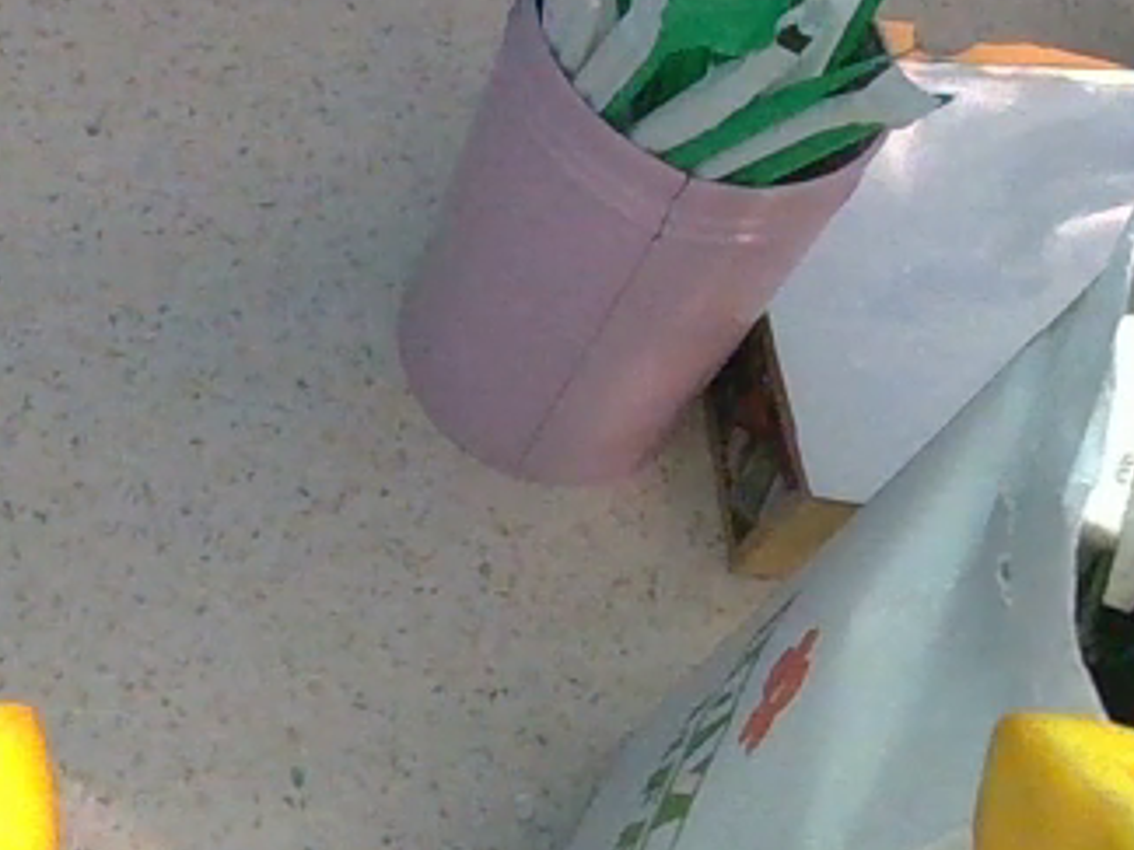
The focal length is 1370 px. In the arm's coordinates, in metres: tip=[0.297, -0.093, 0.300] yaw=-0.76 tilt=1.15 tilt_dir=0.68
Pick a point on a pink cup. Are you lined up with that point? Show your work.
Pink cup: at (589, 278)
Going straight down, the gripper lands: below the picture
Offset right in the picture: about 0.071 m
Offset up in the picture: about 0.191 m
Picture right, in the arm's axes = (cos(yaw), sin(yaw)) = (cos(-0.76), sin(-0.76)) = (0.725, -0.689)
Picture up, in the arm's axes = (-sin(yaw), cos(yaw)) = (0.689, 0.725)
Move = offset right * picture right + offset up * picture up = 0.071 * (0.725, -0.689) + 0.191 * (0.689, 0.725) = (0.183, 0.090) m
Goal = tip + move = (0.297, -0.093) + (0.183, 0.090) = (0.480, -0.003) m
Length of the move = sqrt(0.183^2 + 0.090^2) = 0.204 m
Lined up (within 0.02 m)? 0.204 >= 0.02, so no
